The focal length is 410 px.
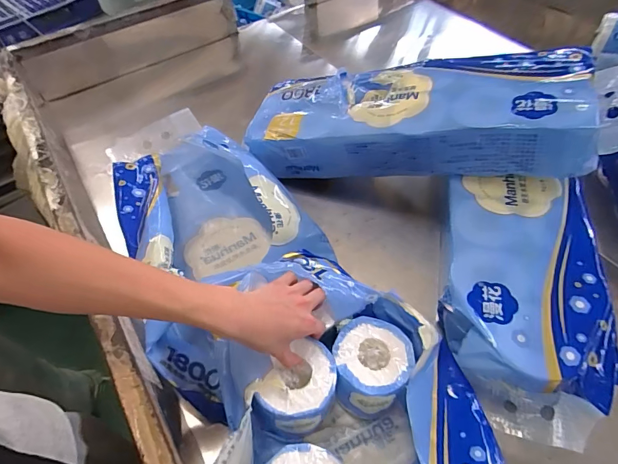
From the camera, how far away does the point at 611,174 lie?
763mm

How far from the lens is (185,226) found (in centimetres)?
81.6

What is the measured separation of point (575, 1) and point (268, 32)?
2.886 feet

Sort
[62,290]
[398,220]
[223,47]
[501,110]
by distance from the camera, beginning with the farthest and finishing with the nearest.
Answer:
[223,47], [398,220], [501,110], [62,290]

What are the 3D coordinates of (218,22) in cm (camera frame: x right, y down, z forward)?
(-27.3, -63.1, 121.4)

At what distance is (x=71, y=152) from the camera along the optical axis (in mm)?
913

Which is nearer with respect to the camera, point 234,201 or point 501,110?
point 501,110

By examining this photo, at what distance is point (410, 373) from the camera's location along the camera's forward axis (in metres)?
0.51

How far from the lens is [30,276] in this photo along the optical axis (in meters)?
0.35

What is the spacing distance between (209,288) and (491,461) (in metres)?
0.36

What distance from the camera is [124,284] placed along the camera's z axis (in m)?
0.39

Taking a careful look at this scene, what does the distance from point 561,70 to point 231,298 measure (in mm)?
605

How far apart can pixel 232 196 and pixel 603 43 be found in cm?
96.4

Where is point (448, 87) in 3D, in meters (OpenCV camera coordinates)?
(0.237, -0.245, 0.682)

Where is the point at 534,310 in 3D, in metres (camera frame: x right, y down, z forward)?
(0.299, 0.103, 0.538)

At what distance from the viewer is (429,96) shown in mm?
685

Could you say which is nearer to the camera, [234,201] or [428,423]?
[428,423]

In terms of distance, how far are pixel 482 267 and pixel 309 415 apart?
31.5cm

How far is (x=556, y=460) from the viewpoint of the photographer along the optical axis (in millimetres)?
532

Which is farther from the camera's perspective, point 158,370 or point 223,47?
point 223,47

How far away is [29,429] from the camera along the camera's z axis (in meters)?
0.39

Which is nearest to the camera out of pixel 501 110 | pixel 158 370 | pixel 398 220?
pixel 158 370

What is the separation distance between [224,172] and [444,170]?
46.9cm
